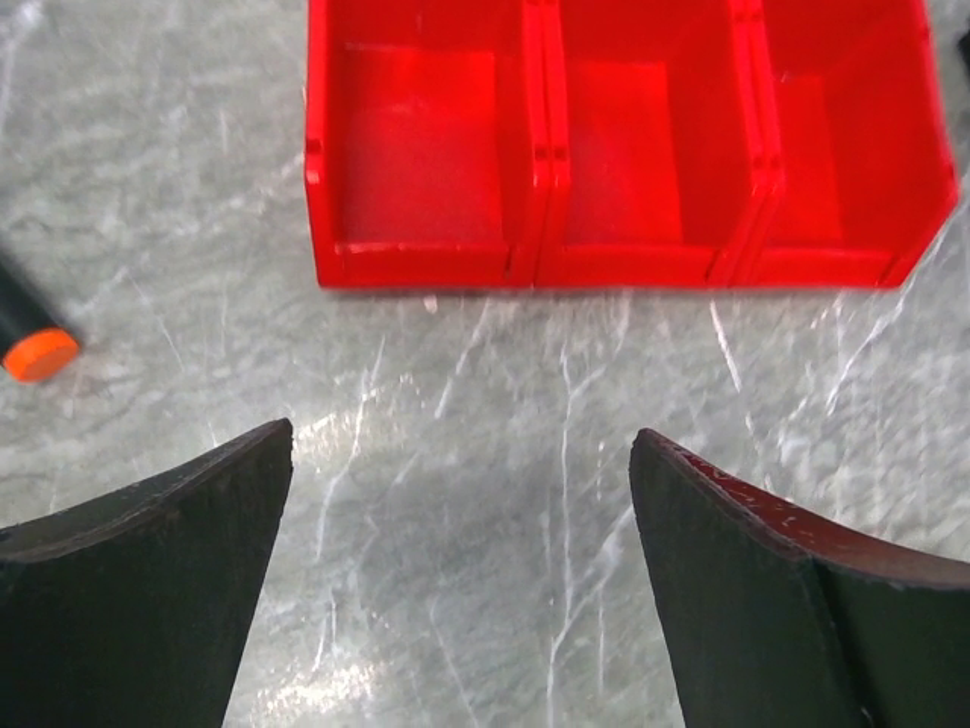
How far must the fingertips go to be at the red tray @ (x=506, y=143)? No need to be exact. Answer: Roughly 258 mm
